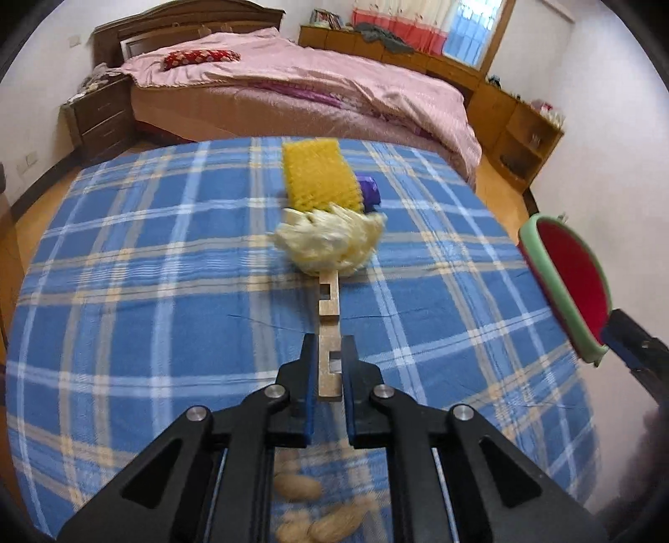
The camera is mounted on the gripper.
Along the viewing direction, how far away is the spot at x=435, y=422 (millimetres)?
66 millimetres
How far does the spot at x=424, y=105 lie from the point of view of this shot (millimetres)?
623 millimetres
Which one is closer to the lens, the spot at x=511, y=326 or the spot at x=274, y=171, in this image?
the spot at x=511, y=326
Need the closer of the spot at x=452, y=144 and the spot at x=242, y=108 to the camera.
the spot at x=452, y=144
